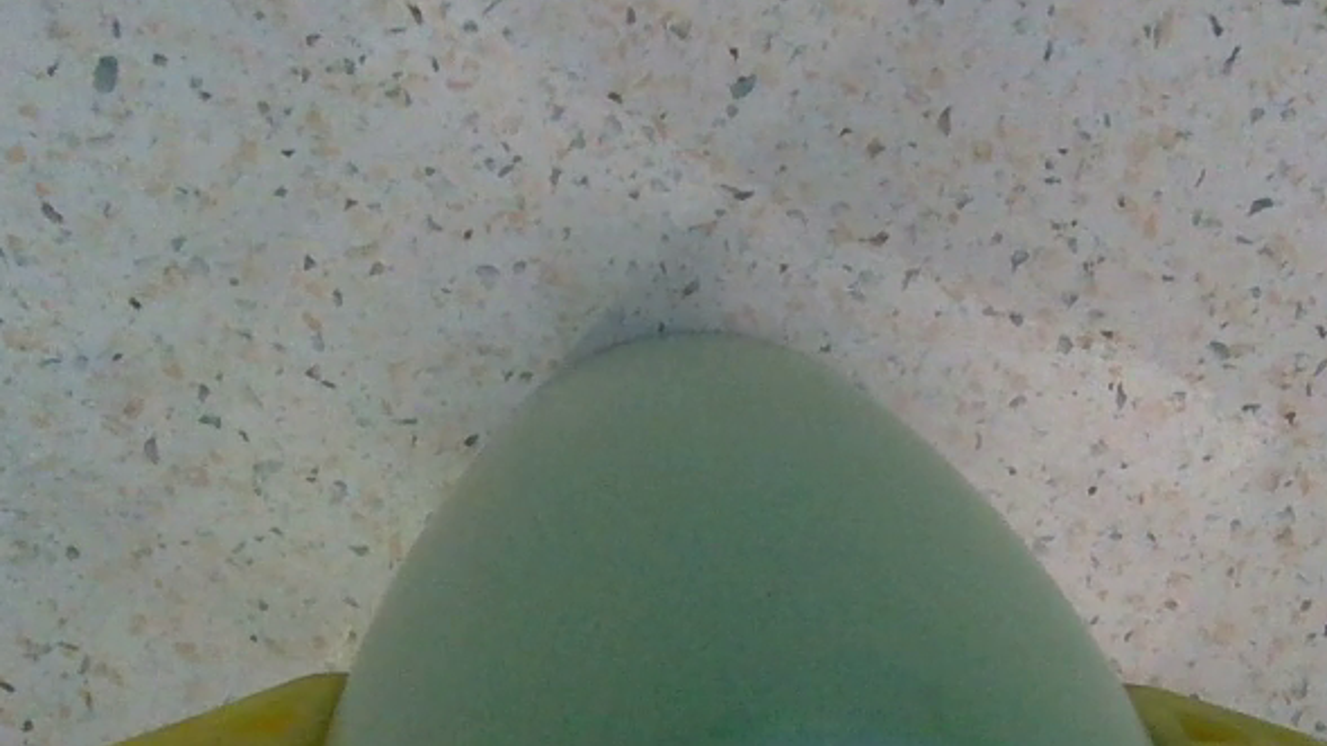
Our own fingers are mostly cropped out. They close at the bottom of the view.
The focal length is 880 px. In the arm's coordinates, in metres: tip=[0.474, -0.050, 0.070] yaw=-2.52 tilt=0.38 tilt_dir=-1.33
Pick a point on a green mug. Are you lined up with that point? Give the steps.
Green mug: pixel (722, 620)
Where the gripper would land: (685, 576)
Gap right in the picture ≈ -0.005 m, after correcting for the viewing angle (in raw pixels, the point is right of the landing spot)
Gap up in the picture ≈ 0.026 m, after correcting for the viewing angle (in raw pixels, the point is below the landing spot)
Picture right, in the arm's axes = (cos(yaw), sin(yaw)) = (cos(-2.52), sin(-2.52)) = (-0.813, -0.582)
Picture up, in the arm's axes = (-sin(yaw), cos(yaw)) = (0.582, -0.813)
Move = gap right · picture right + gap up · picture up = -0.005 · (-0.813, -0.582) + 0.026 · (0.582, -0.813) = (0.019, -0.018) m
Goal = tip + move = (0.474, -0.050) + (0.019, -0.018) = (0.493, -0.068) m
Length of the move = √(0.019² + (-0.018)²) = 0.026 m
Lined up (within 0.02 m)? 0.026 ≥ 0.02, so no
